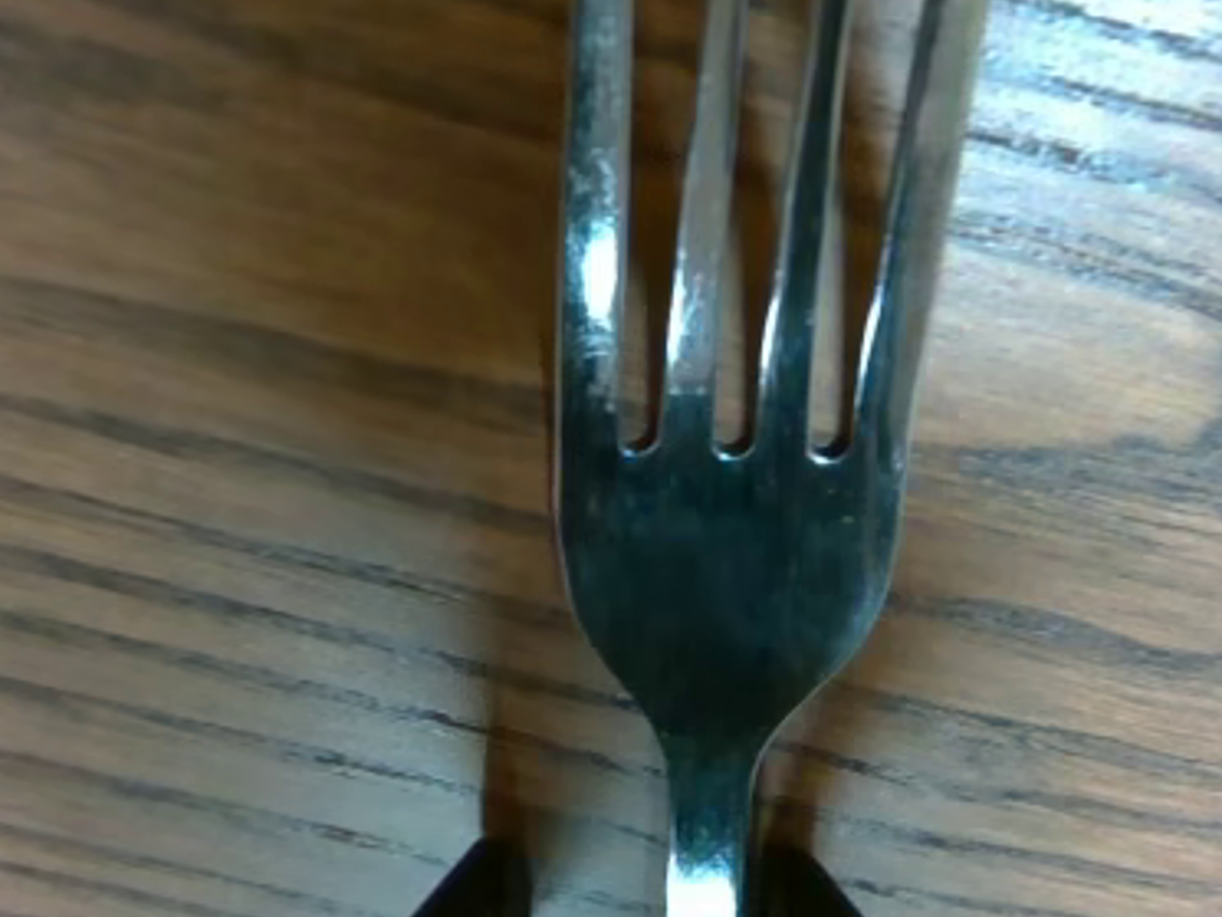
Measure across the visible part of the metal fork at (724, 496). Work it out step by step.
Real size ≈ 2.4 cm
Opposite edges: (557, 486), (898, 507)
Size in pixels = √((898 - 557)² + (507 - 486)²) = 342 px
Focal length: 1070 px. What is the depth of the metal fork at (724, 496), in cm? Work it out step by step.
Depth = focal length · real size / size in pixels = 1070 · 2.4 / 342 = 7.5 cm
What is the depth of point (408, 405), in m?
0.076
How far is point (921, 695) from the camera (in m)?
0.085
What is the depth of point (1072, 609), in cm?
8.0
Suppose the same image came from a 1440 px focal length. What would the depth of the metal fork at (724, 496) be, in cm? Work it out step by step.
Depth = focal length · real size / size in pixels = 1440 · 2.4 / 342 = 10.1 cm
